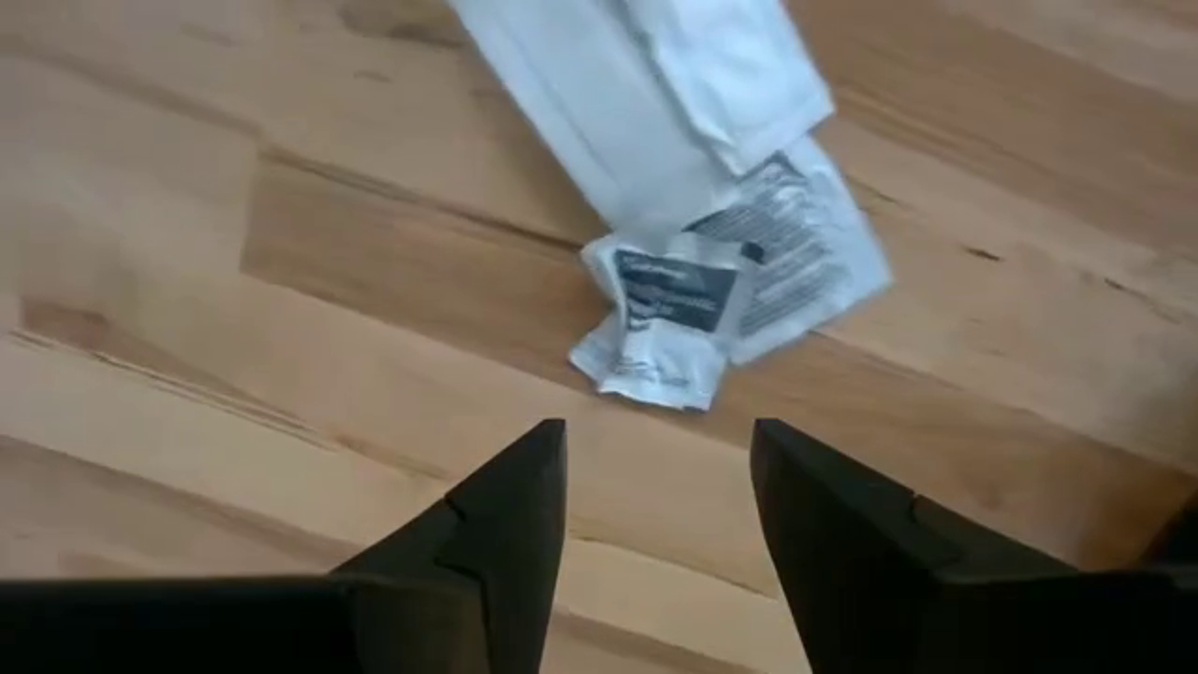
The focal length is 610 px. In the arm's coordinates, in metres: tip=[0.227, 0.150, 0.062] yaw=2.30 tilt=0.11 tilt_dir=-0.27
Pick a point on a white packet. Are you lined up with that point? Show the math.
White packet: pixel (676, 281)
Where the gripper would land: (670, 311)
Offset right in the picture ≈ 0.002 m
Offset up in the picture ≈ 0.008 m
Picture right, in the arm's axes = (cos(yaw), sin(yaw)) = (cos(2.30), sin(2.30)) = (-0.666, 0.746)
Picture up, in the arm's axes = (-sin(yaw), cos(yaw)) = (-0.746, -0.666)
Move = offset right × picture right + offset up × picture up = 0.002 × (-0.666, 0.746) + 0.008 × (-0.746, -0.666) = (-0.007, -0.004) m
Target = tip + move = (0.227, 0.150) + (-0.007, -0.004) = (0.220, 0.146) m
Distance to move = √((-0.007)² + (-0.004)²) = 0.008 m
Lined up (within 0.02 m)? 0.008 < 0.02, so yes
